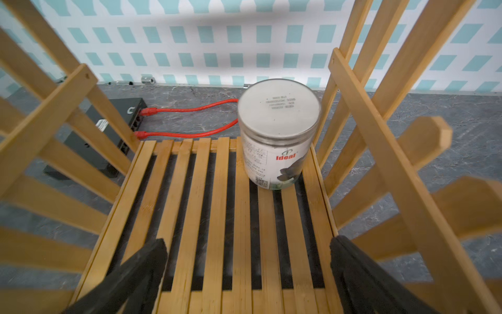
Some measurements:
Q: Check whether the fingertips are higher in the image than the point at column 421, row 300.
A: yes
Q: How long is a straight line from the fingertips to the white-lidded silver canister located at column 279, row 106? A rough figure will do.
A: 5 in
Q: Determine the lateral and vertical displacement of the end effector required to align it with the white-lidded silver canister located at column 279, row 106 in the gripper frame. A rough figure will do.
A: 1 in to the right and 2 in up
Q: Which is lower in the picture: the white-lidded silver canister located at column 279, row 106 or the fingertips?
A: the fingertips
